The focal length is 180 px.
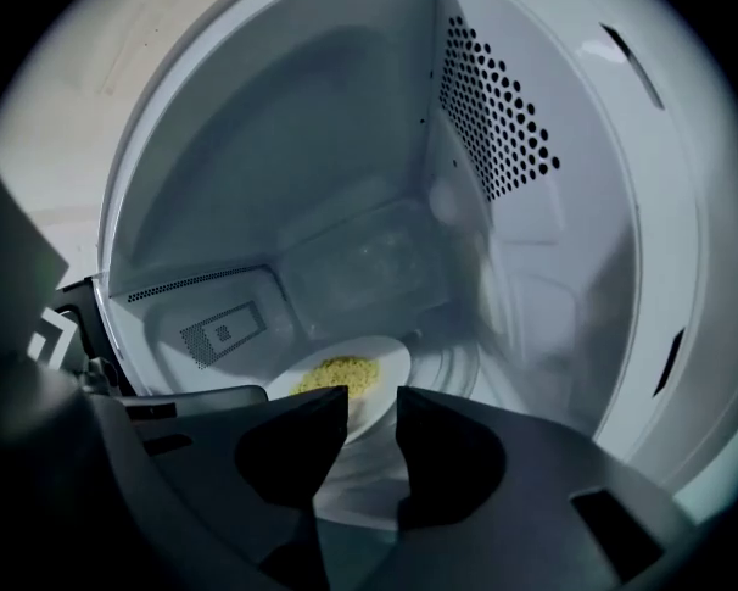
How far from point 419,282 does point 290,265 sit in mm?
236

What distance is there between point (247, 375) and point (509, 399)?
0.979ft

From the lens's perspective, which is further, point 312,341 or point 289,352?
point 312,341

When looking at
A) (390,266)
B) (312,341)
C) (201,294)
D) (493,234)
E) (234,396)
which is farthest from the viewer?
(312,341)

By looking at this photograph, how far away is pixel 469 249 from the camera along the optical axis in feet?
0.360

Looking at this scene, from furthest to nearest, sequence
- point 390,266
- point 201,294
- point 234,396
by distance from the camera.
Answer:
point 390,266, point 201,294, point 234,396

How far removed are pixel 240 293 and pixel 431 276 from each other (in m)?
0.309

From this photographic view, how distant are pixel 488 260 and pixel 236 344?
31.7 centimetres

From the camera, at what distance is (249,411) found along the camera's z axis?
64 millimetres

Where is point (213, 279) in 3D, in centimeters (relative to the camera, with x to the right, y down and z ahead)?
(-21.2, -2.1, 20.6)

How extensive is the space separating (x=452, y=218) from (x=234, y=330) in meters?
0.311

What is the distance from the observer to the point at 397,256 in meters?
0.291

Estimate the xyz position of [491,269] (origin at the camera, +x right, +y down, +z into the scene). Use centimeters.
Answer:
(6.6, -1.4, 8.8)

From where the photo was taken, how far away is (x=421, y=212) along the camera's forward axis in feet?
0.843

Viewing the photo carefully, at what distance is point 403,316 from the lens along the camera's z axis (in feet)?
1.020

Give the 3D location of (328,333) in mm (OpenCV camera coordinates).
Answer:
(-80, 74, 351)

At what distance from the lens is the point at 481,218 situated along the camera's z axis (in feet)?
0.257

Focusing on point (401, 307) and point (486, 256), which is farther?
point (401, 307)

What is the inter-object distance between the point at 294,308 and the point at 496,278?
33.8cm

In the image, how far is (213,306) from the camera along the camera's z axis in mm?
211

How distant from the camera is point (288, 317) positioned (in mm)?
334

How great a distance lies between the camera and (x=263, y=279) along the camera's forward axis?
11.84 inches

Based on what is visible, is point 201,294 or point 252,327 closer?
point 201,294
